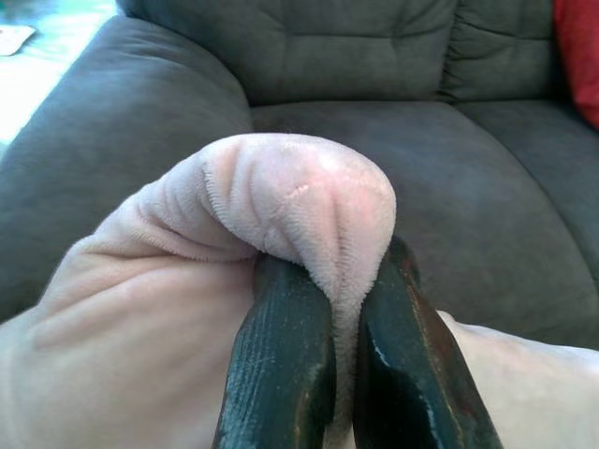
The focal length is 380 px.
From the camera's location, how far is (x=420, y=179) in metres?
0.576

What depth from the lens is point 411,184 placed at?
564mm

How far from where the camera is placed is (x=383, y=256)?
71mm

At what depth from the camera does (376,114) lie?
2.493ft

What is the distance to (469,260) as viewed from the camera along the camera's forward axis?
502 mm

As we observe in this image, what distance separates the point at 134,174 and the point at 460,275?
1.329 feet

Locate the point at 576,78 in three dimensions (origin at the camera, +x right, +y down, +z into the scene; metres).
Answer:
(0.572, -0.299, 0.788)

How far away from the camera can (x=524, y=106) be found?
0.849m

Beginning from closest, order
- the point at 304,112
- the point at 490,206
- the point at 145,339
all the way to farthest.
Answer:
the point at 145,339, the point at 490,206, the point at 304,112

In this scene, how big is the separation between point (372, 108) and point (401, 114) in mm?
63

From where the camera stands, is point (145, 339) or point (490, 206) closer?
point (145, 339)

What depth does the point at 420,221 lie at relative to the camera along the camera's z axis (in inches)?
20.52

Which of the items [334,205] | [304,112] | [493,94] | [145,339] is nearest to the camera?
[334,205]

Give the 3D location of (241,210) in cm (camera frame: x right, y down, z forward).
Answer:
(-1.3, -0.2, 7.8)

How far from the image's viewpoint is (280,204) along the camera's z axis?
0.226ft

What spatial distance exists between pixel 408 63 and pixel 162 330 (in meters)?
0.834

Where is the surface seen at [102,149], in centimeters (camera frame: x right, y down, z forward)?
(-19.1, -6.8, 35.6)

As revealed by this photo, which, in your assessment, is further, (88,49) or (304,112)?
(304,112)

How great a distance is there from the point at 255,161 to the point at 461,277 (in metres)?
0.474

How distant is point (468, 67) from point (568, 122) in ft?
0.783

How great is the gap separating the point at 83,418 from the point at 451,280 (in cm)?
46.2

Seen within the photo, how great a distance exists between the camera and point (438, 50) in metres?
0.824

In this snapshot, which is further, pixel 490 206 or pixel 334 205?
pixel 490 206
